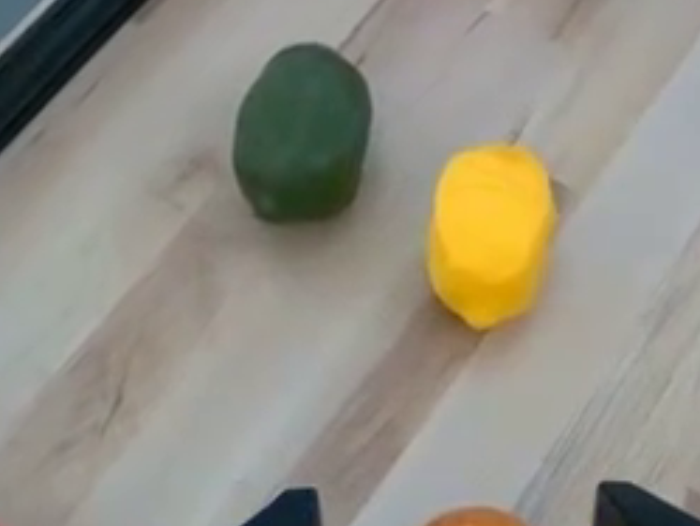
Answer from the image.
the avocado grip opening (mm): 51
